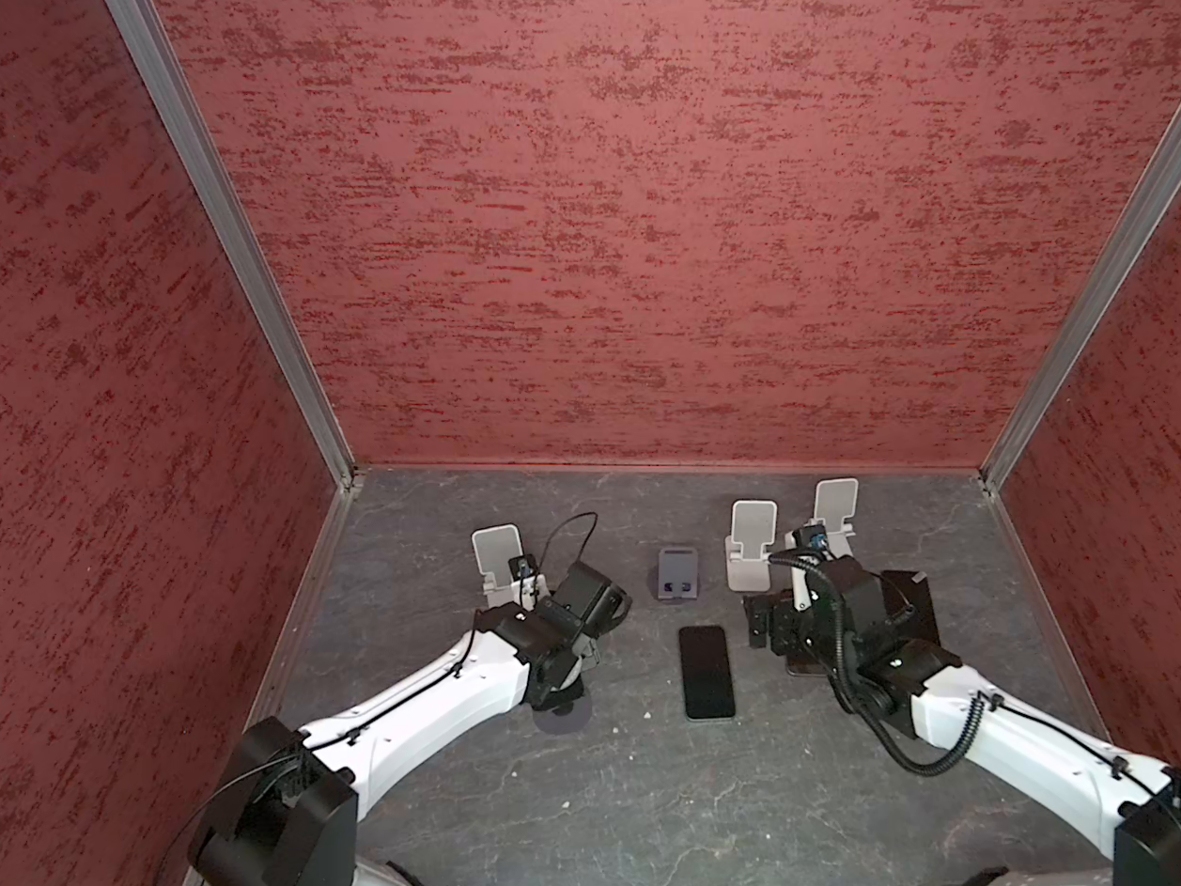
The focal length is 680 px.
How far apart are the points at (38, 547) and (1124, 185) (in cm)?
129.7
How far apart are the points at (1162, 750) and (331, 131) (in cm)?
130.1
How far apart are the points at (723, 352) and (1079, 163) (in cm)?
50.5
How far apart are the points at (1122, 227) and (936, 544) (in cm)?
50.6
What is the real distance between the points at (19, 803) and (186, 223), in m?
0.666
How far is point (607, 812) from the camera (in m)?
0.856
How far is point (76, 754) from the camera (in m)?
0.680
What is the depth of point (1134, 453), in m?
0.929
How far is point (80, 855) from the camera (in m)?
0.684
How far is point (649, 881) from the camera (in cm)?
80.8
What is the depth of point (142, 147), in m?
0.770
